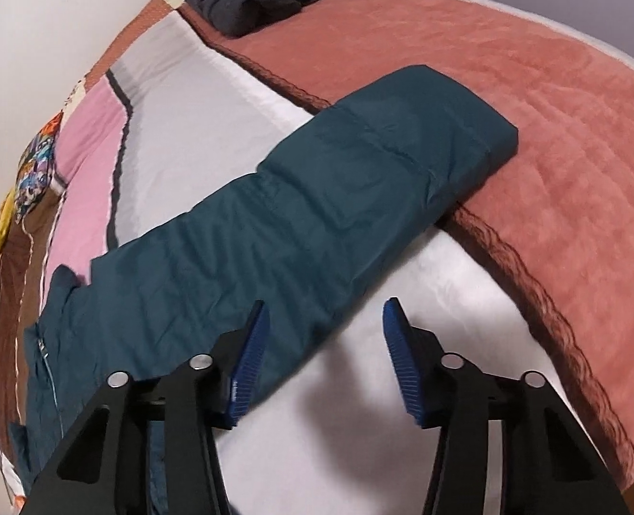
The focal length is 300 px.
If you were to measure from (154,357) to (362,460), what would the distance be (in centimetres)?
15.6

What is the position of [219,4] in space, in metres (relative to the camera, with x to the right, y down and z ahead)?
(-0.262, -0.642, 0.511)

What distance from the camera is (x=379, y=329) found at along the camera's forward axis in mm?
168

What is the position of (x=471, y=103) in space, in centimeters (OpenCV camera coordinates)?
(12.4, -12.2, 18.8)

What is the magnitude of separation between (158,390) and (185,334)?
131 mm

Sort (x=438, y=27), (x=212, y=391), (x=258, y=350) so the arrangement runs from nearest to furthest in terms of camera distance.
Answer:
1. (x=212, y=391)
2. (x=258, y=350)
3. (x=438, y=27)

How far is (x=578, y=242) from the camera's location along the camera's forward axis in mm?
129

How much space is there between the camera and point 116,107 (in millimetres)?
721

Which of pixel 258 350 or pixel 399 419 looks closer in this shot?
pixel 258 350

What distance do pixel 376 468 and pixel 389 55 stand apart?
404 mm

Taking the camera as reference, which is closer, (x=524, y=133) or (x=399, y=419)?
(x=399, y=419)

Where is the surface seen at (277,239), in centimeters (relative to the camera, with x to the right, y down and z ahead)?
(-2.9, -1.3, 21.0)

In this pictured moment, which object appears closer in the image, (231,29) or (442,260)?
(442,260)

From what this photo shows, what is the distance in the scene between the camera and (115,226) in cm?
37.2

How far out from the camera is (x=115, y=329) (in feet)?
0.622

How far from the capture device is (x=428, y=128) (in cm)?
18.8

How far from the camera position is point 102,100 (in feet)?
2.315

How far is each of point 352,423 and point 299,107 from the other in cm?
30.9

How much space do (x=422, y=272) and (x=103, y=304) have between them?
0.249 metres

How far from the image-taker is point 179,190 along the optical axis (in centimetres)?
32.4

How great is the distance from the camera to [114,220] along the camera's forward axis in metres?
0.379

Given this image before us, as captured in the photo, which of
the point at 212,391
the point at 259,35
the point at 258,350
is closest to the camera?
the point at 212,391

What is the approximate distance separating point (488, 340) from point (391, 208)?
9.9 cm
